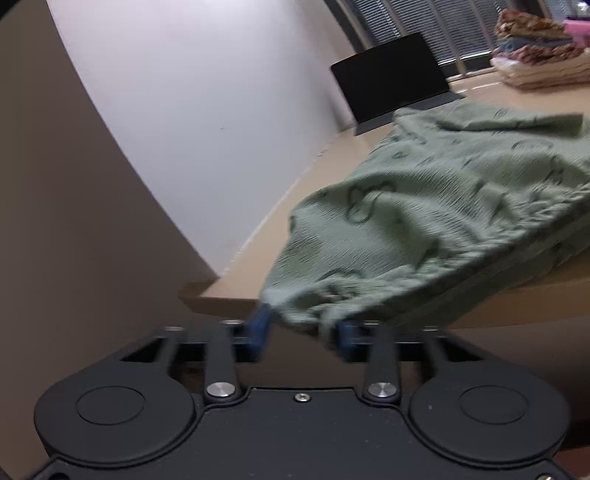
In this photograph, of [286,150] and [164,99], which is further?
[286,150]

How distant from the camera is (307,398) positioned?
0.187ft

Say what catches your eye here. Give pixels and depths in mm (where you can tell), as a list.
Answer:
- beige table (258, 254): 394 mm
- green textured garment (435, 206)

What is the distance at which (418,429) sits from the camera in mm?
43

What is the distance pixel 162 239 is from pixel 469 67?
993 mm

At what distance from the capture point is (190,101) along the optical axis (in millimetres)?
363

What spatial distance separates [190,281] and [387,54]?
75.3cm

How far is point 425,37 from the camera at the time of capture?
2.126 ft

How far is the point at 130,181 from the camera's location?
0.30m

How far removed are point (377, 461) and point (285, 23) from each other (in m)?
0.86

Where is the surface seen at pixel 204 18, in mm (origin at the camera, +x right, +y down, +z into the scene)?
(-190, -438, 374)

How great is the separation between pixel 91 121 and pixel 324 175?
0.42m

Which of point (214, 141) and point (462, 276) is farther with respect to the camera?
point (214, 141)

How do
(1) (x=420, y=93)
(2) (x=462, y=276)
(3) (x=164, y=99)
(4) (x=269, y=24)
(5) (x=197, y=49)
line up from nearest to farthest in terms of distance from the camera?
(2) (x=462, y=276) → (3) (x=164, y=99) → (5) (x=197, y=49) → (4) (x=269, y=24) → (1) (x=420, y=93)

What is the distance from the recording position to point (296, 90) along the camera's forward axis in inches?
23.41

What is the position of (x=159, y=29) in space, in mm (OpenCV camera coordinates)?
(-235, -352, 302)

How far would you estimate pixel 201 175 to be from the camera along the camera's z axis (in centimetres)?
37.4

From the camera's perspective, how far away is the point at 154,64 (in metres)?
0.30
